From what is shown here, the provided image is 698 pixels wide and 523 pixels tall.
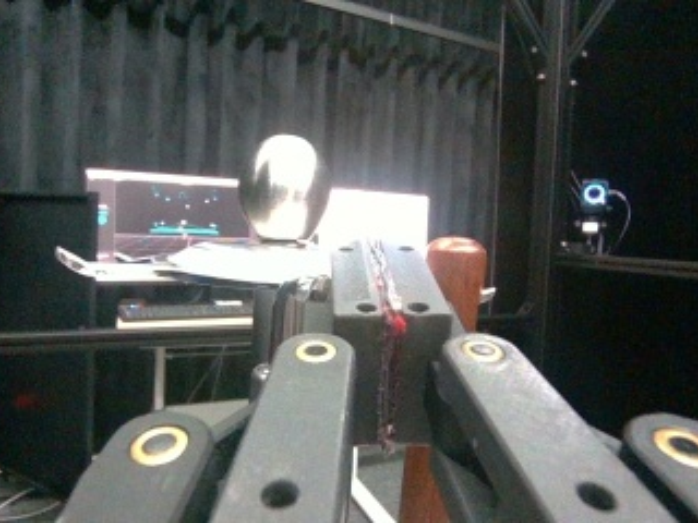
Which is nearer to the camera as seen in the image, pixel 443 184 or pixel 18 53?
pixel 18 53

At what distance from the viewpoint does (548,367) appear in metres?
1.490

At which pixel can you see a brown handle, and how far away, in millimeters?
(454,271), 175 millimeters

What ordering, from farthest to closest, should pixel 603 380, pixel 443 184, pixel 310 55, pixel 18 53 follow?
pixel 443 184, pixel 310 55, pixel 18 53, pixel 603 380

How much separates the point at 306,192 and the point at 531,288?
4.898ft

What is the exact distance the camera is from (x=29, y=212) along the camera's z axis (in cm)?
151.7

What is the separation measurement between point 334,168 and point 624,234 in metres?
1.245

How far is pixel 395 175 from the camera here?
7.731ft

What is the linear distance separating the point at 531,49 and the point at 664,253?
721 millimetres

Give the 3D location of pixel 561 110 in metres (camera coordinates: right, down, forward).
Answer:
(0.644, -0.460, 1.463)

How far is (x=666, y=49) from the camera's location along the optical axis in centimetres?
127.6

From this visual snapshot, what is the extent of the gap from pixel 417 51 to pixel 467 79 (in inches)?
13.00

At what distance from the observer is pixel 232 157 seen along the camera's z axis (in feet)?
6.567

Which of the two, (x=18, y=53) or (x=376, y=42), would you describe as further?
(x=376, y=42)

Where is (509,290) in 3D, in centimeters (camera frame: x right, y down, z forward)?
(51.5, 9.5, 155.3)

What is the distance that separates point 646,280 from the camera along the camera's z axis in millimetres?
1309

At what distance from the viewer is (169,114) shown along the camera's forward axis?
1886 mm

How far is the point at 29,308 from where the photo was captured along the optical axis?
1.521m
